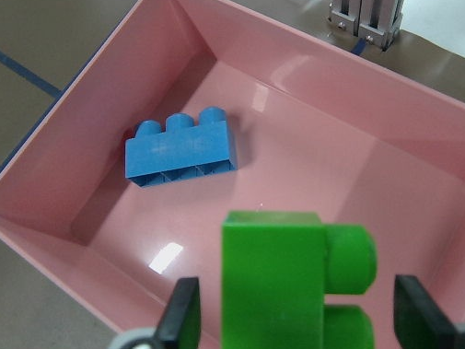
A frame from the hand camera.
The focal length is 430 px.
Q: tool tip to the blue block, in tool frame
A: 7.8 cm to the left, 2.9 cm up, 21.2 cm forward
